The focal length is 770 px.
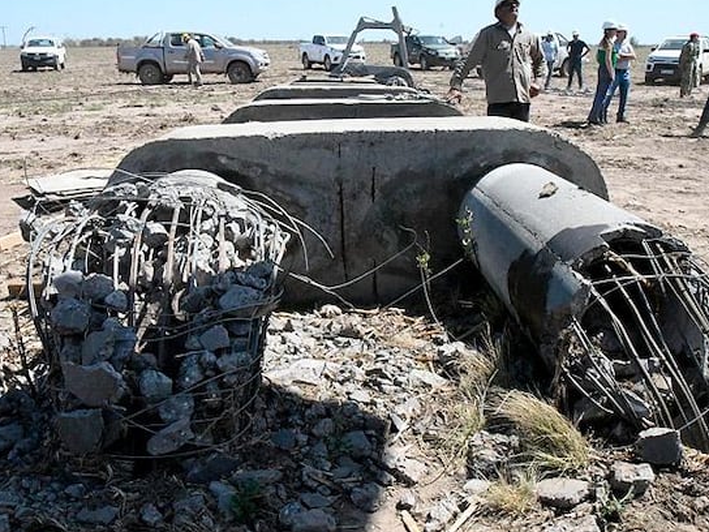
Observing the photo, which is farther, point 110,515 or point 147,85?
point 147,85

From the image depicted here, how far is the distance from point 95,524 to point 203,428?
0.52 meters

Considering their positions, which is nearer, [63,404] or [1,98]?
[63,404]

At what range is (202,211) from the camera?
377 centimetres

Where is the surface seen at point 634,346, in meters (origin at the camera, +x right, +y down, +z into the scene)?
(1.29, 0.37, 3.53)

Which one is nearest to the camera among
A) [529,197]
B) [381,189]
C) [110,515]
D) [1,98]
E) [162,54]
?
[110,515]

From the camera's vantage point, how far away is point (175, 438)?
295 centimetres

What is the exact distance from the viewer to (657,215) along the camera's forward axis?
763cm

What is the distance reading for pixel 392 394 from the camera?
12.6ft

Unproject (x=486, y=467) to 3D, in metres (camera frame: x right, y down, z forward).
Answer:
(0.56, 0.85, 3.25)

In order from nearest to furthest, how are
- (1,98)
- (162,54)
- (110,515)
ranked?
(110,515) → (1,98) → (162,54)

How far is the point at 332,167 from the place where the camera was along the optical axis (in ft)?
16.5

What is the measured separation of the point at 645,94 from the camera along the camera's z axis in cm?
2061

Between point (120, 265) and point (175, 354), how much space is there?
51cm

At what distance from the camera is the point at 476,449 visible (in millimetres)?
3364

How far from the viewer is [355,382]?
392cm

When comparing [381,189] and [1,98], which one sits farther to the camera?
[1,98]

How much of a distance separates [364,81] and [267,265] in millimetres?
7558

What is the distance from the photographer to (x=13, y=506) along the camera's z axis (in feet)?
9.27

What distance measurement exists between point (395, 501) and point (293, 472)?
1.41 ft

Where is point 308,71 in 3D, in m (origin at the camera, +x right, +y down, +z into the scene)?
(-1.87, -7.88, 31.15)

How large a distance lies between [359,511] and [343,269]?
8.03ft

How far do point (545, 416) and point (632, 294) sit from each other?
882mm
